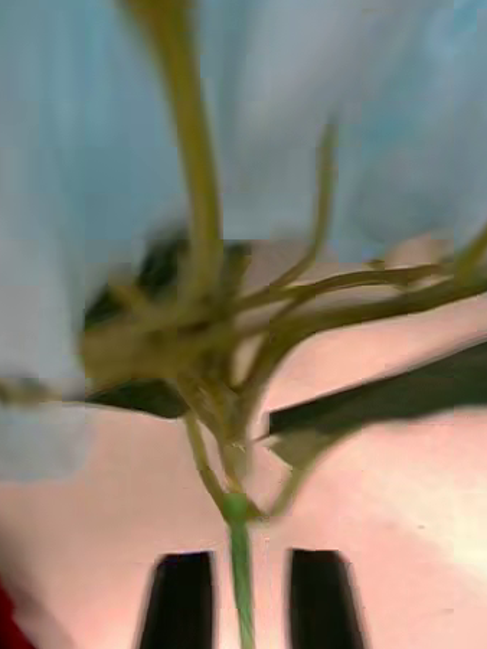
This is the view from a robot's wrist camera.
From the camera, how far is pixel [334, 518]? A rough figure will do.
0.14 meters
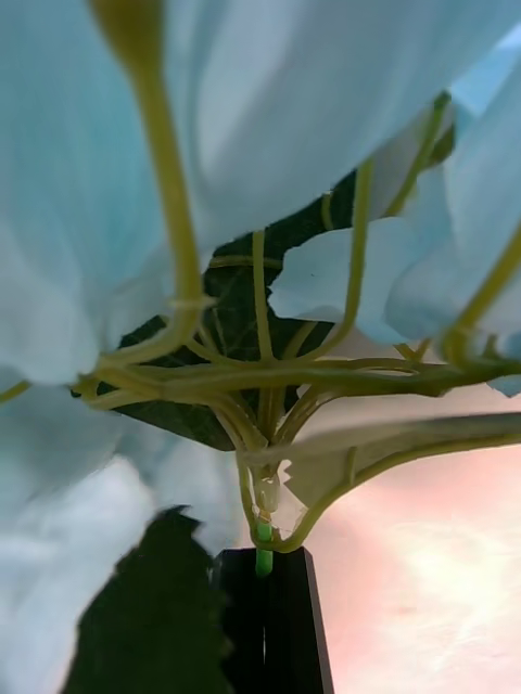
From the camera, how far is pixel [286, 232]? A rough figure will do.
0.10 meters
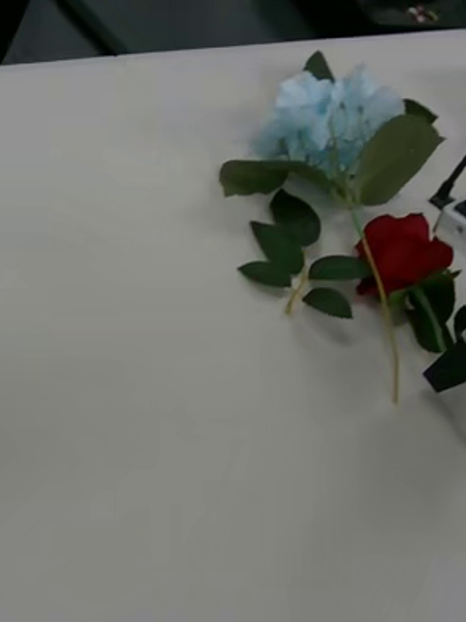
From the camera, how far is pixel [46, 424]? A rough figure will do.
0.38 meters
